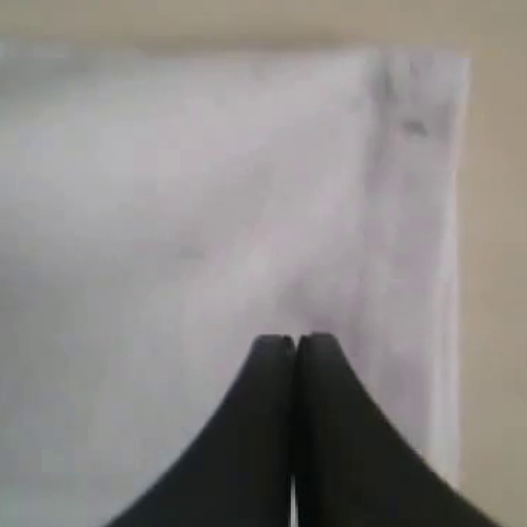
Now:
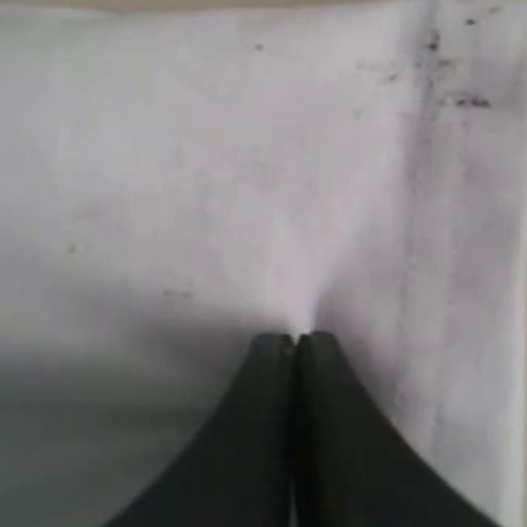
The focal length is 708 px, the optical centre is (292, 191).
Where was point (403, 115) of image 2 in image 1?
[369, 128]
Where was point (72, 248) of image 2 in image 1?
[140, 212]
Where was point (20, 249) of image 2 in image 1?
[105, 212]
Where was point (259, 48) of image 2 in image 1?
[271, 80]
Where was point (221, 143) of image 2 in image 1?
[243, 144]
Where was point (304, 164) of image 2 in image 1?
[300, 160]
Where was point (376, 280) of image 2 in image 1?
[348, 240]
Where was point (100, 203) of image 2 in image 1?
[159, 183]
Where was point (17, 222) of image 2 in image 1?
[103, 194]
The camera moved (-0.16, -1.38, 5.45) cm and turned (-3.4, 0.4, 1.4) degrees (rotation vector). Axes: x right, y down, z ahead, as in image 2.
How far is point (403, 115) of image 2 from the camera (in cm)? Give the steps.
In image 1: (369, 128)
Lens distortion: small
Without the rotation = (369, 128) rotated by (3.4, -0.4, -1.4) degrees = (362, 84)
Parallax in x = 362 - 403 = -41 px
Pixels from centre = 362 - 292 = 70 px
Depth = (focal length * move right - pixels from centre * move ahead) / parallax = (708 * (-0.16) - 70 * 5.45) / (-41) = (-113.28 - 381.5) / (-41) = -494.78 / (-41) = 12.1 cm
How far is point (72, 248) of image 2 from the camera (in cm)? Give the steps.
In image 1: (140, 212)
Lens distortion: small
Without the rotation = (140, 212) rotated by (3.4, -0.4, -1.4) degrees = (135, 174)
Parallax in y = 174 - 248 = -74 px
Pixels from centre = 174 - 191 = -17 px
Depth = (focal length * move down - pixels from centre * move ahead) / parallax = (708 * (-1.38) - (-17) * 5.45) / (-74) = (-977.04 - (-92.65)) / (-74) = -884.39 / (-74) = 12.0 cm
